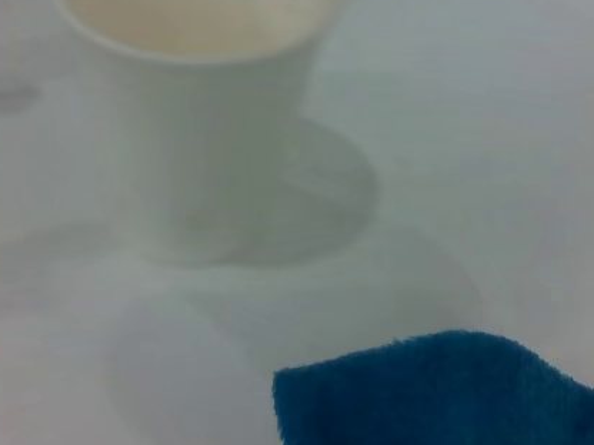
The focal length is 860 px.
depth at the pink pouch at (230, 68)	not visible
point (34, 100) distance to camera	31.0 cm
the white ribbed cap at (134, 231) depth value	no white ribbed cap in view
